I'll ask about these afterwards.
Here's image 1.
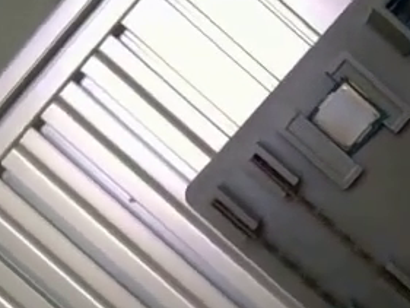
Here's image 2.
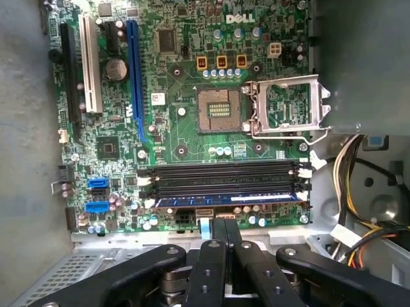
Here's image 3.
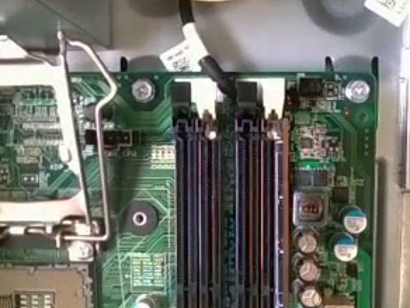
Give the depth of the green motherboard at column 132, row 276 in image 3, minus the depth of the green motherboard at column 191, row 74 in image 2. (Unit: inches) -2.1 inches
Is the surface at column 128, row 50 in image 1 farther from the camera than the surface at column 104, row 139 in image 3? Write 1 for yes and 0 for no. 1
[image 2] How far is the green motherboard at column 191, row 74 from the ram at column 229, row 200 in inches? roughly 4.9 inches
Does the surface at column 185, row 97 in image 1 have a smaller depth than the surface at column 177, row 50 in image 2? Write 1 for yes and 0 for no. 0
